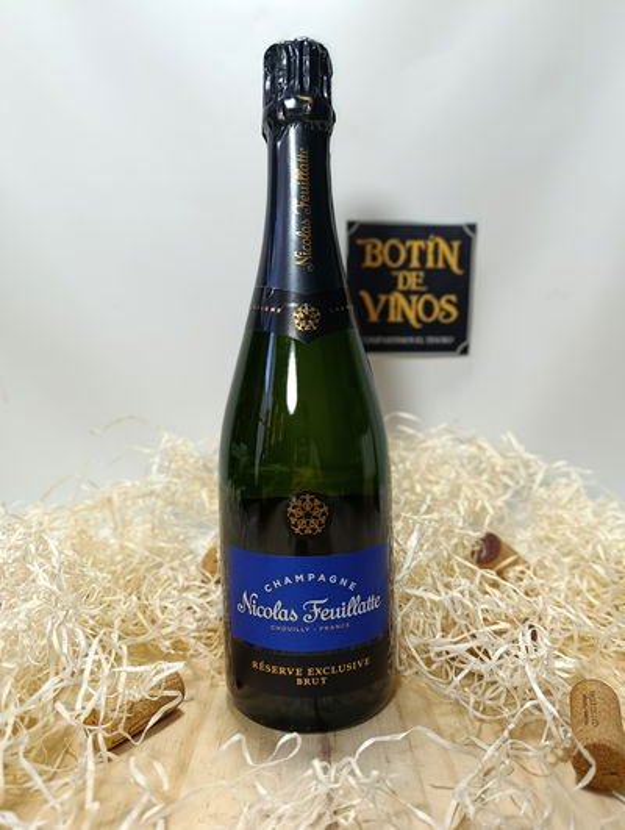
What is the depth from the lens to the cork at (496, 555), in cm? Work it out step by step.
Edges: (478, 539), (511, 567)
Actual size across the line of sight ≈ 3.0 cm
Size in the image = sqrt((511 - 478)^2 + (567 - 539)^2) = 43 px
Focal length ≈ 550 px
Depth = focal length * actual size / size in the image = 550 * 3.0 / 43 = 38.4 cm
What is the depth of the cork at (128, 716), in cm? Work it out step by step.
Edges: (87, 732), (184, 683)
Actual size across the line of sight ≈ 5.0 cm
Size in the image = sqrt((184 - 87)^2 + (732 - 683)^2) = 109 px
Depth = focal length * actual size / size in the image = 550 * 5.0 / 109 = 25.2 cm
